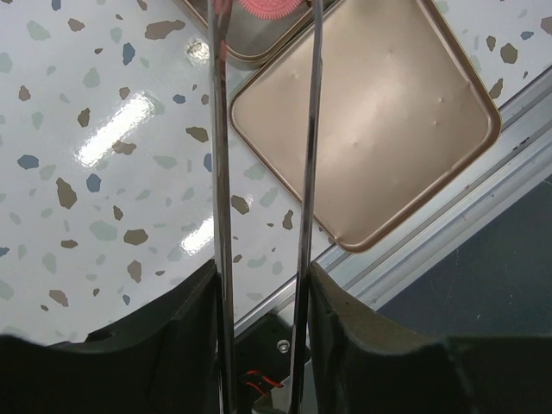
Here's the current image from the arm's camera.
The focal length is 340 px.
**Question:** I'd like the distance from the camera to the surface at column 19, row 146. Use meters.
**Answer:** 0.268 meters

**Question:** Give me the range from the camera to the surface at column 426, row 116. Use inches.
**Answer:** 11.8 inches

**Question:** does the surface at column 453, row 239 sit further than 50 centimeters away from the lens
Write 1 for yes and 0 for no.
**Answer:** 0

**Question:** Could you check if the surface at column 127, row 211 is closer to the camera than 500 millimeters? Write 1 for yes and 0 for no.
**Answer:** 1

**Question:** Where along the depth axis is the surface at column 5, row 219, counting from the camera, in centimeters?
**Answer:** 28.3 centimeters

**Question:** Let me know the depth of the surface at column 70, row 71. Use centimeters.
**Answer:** 25.7 centimeters

